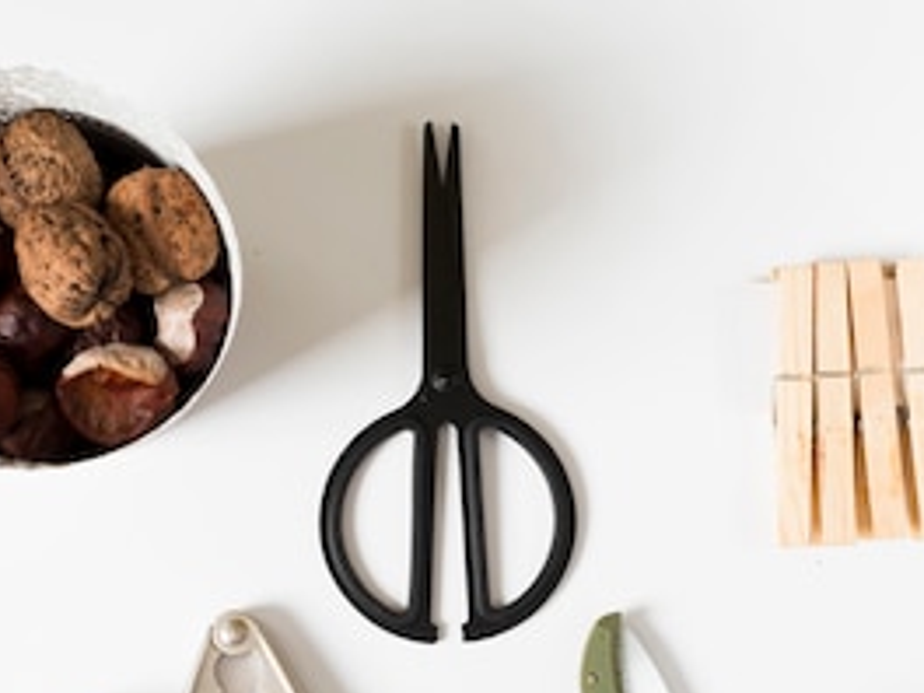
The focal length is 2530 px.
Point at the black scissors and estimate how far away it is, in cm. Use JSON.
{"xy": [428, 432], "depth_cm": 85.4}
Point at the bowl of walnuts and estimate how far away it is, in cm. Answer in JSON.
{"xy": [26, 271], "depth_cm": 77.9}
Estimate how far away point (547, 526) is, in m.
0.865
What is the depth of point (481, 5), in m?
0.867
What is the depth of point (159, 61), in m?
0.859
